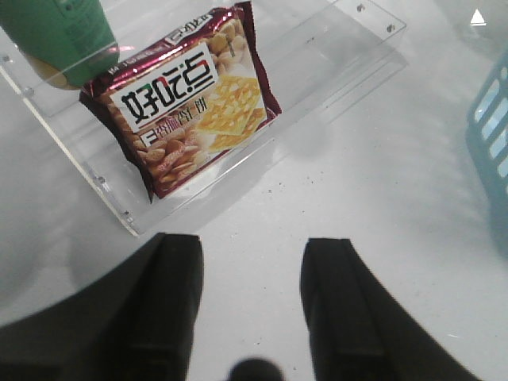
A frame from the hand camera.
- If this image were projected onto a thin screen and watched from in front of the screen, would the green can seen at (64,37) appear to the right or left of the maroon-edged packet seen at (189,99)?
= left
- An instruction says 'move ___ from the green can seen at (64,37) to reach the maroon-edged packet seen at (189,99)' in the camera's view. Which word would make it wrong, right or left?
= left
